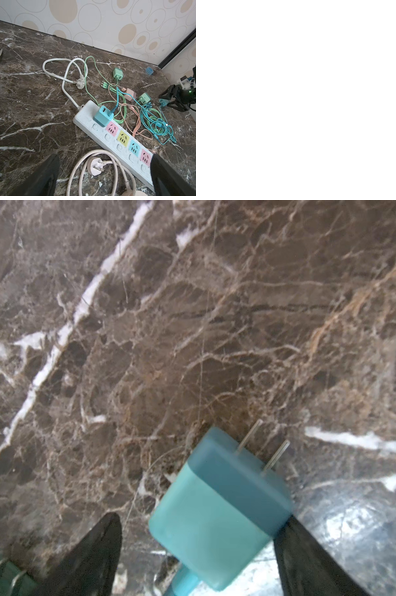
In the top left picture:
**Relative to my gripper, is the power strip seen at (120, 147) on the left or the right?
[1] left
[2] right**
2

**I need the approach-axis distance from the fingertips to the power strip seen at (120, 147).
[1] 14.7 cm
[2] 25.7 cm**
1

